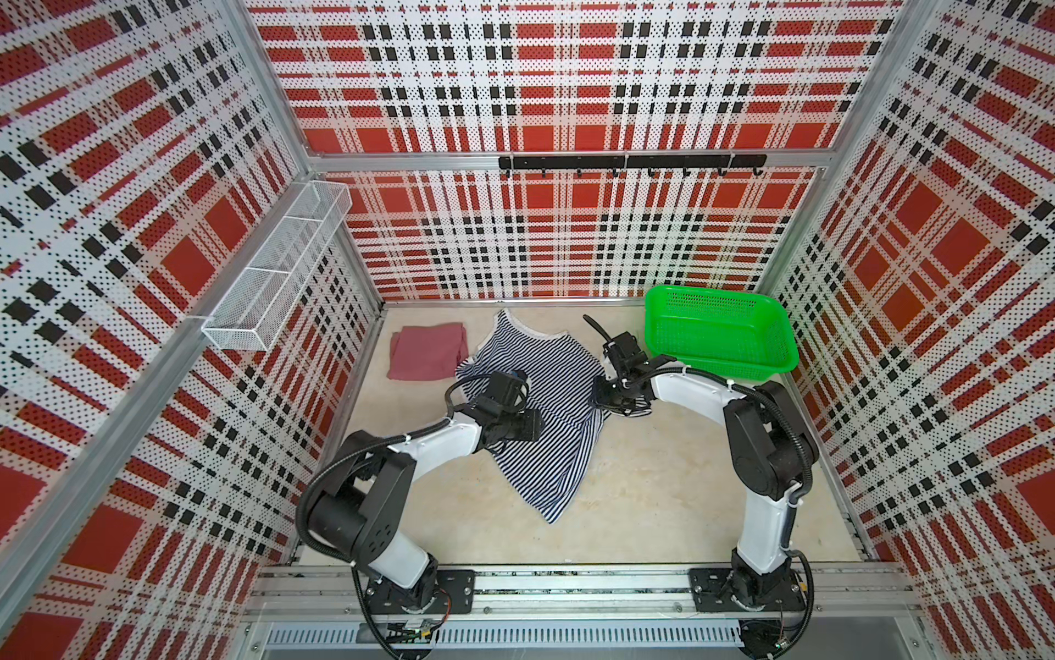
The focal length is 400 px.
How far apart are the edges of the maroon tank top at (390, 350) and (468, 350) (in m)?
0.211
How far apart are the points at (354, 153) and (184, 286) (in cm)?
46.2
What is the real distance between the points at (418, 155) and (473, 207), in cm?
17.4
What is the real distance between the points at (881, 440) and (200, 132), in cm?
136.6
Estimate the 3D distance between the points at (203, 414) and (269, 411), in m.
0.156
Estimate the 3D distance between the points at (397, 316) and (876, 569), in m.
1.289
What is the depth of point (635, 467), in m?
0.908
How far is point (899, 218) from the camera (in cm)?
77.2
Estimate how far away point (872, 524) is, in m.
0.843
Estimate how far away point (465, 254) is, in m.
1.158
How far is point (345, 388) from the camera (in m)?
1.107
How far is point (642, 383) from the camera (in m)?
0.718
